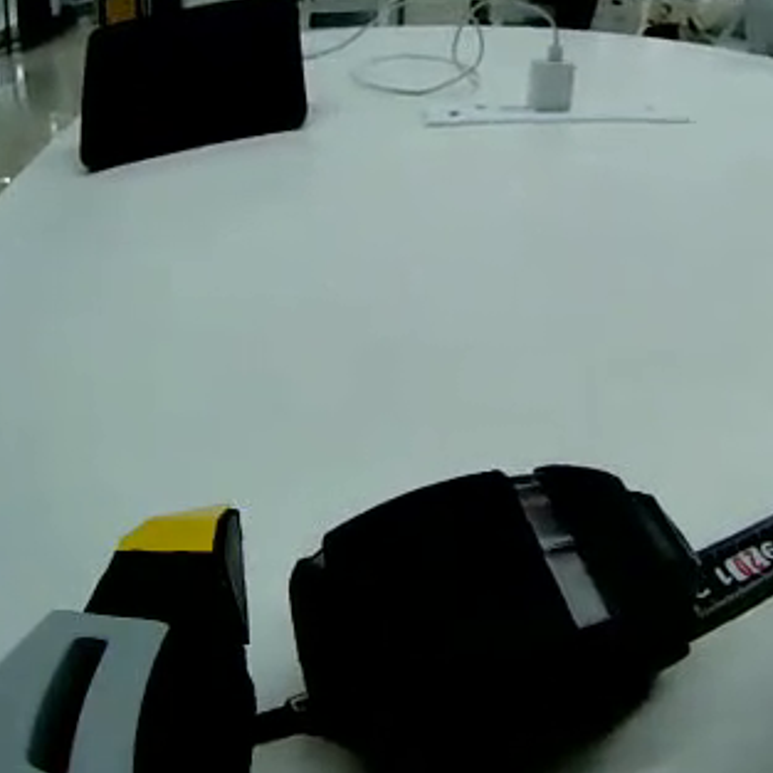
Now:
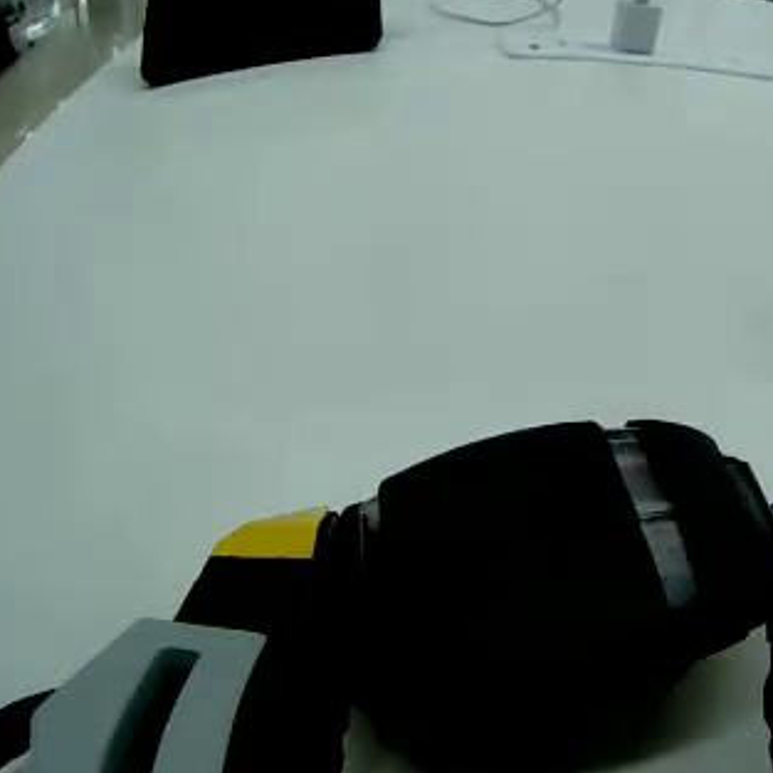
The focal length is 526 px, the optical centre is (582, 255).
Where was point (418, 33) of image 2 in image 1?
[343, 107]
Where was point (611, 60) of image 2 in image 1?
[529, 121]
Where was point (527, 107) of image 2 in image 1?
[450, 175]
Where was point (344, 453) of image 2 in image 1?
[302, 521]
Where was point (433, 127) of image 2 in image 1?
[361, 201]
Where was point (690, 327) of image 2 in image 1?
[619, 374]
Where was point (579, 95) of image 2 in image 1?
[500, 158]
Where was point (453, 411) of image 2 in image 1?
[399, 474]
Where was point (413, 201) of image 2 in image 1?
[346, 276]
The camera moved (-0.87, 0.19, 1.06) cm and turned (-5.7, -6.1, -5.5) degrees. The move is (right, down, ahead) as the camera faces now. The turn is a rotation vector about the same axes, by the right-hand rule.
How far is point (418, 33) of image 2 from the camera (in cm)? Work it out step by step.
Match in image 1: (343, 107)
Lens distortion: too large to triangulate
Depth by eye ≈ 44.4 cm
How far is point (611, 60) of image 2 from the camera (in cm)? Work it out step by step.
Match in image 1: (529, 121)
Lens distortion: too large to triangulate
Depth by eye ≈ 44.9 cm
